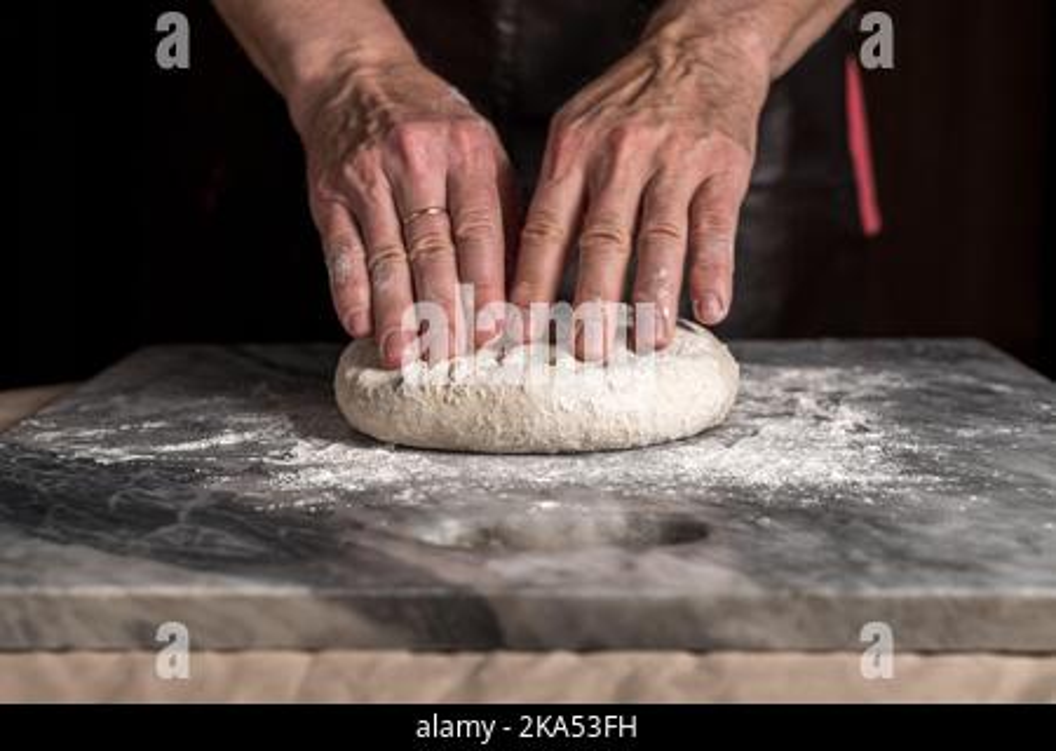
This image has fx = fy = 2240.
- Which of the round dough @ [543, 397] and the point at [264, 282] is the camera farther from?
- The point at [264, 282].
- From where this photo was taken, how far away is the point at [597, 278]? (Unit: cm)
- ~133 centimetres.
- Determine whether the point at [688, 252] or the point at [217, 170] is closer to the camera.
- The point at [688, 252].
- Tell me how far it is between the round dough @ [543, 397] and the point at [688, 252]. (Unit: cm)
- ~15 centimetres.
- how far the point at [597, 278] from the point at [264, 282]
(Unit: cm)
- ~46 centimetres.
